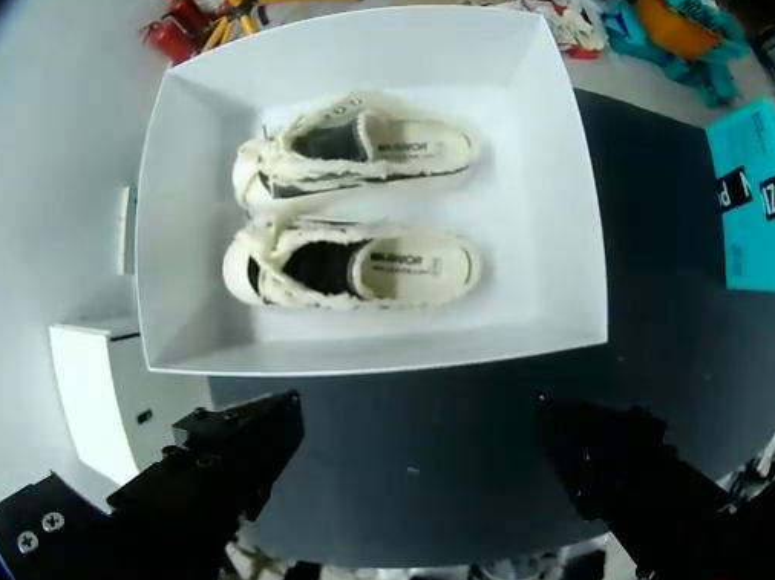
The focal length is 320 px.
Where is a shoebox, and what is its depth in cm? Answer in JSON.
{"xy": [524, 207], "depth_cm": 34.2}
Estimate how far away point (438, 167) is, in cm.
30.0
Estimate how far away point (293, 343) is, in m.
0.321
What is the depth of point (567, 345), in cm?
21.2
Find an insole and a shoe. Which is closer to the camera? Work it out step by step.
Insole: pixel (418, 271), depth ≈ 31.4 cm
Shoe: pixel (304, 263), depth ≈ 27.8 cm
Compare the depths: 27.8 < 31.4
Closer to the camera: shoe
